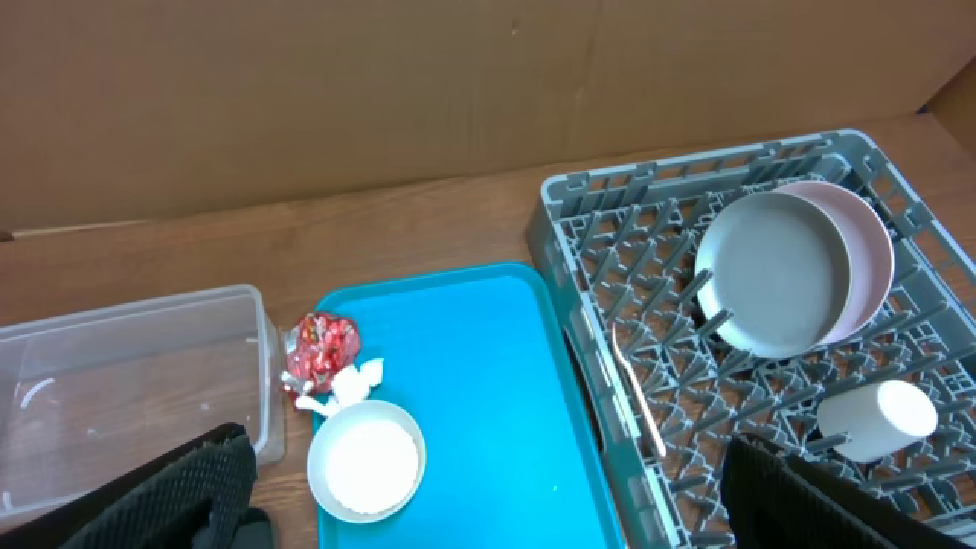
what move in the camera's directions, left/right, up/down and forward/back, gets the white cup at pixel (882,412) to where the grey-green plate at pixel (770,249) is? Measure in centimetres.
left by 6.8; up by 16.5; forward by 7.6

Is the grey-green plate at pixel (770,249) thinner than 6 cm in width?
No

